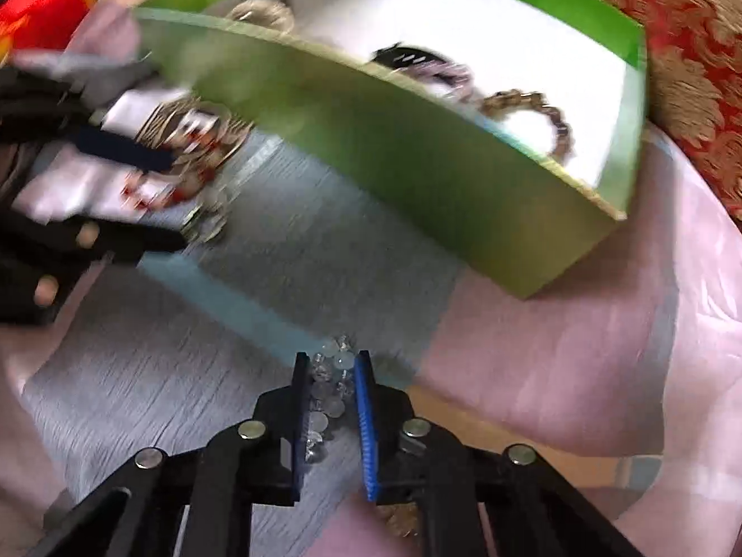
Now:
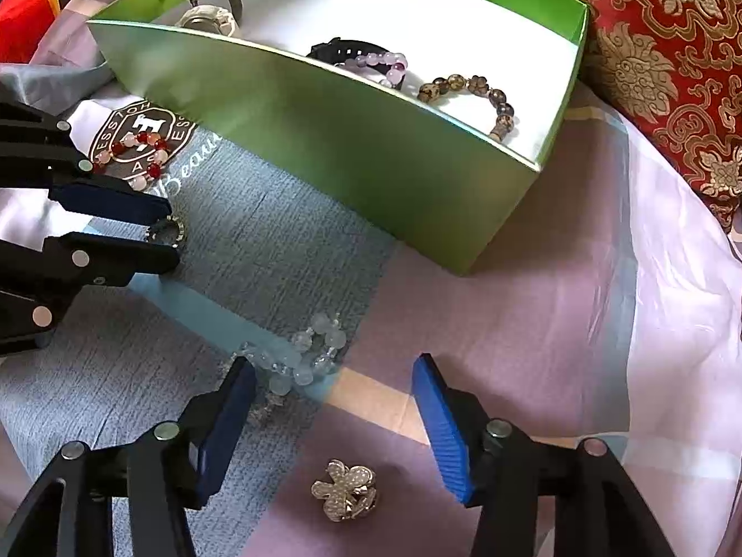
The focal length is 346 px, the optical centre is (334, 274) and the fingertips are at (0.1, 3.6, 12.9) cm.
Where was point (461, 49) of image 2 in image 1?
[517, 63]
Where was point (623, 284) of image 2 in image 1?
[666, 311]
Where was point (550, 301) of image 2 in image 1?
[603, 328]
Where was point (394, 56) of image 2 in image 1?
[459, 67]
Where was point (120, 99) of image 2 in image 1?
[167, 92]
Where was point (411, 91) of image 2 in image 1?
[475, 105]
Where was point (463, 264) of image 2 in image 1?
[526, 290]
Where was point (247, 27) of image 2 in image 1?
[301, 23]
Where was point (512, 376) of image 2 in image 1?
[565, 399]
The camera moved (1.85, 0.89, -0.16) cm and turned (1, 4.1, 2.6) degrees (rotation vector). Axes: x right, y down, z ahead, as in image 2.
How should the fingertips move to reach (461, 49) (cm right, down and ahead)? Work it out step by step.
In image 1: (517, 63)
Lens distortion: too large to triangulate
Depth by eye: about 19.3 cm
Right of the camera: about 8.9 cm
Down from the camera: about -15.8 cm
Offset = (right, down, depth) - fingertips = (8.9, -15.8, 19.3) - (0.1, 3.6, 12.9) = (8.8, -19.4, 6.4) cm
Would closing now pinch that exact spot? no
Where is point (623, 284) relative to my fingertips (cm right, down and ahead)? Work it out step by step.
In image 1: (666, 311)
Lens distortion: too large to triangulate
Depth by eye: about 12.3 cm
Right of the camera: about 14.0 cm
Down from the camera: about 0.5 cm
Offset = (right, down, depth) - fingertips = (14.0, 0.5, 12.3) - (0.1, 3.6, 12.9) = (13.9, -3.1, -0.6) cm
Would closing now pinch that exact spot? no
